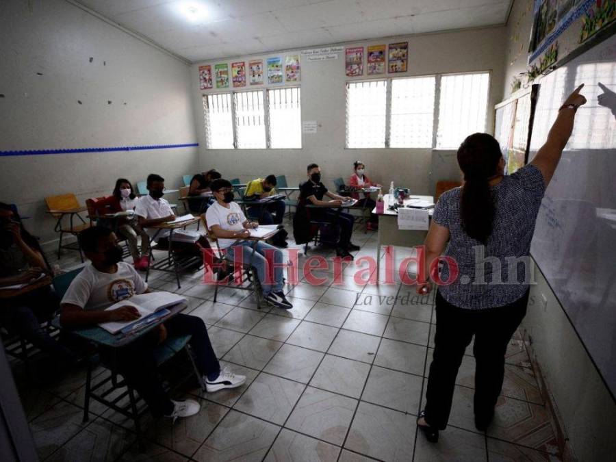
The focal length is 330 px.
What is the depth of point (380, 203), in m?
3.723
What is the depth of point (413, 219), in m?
3.117
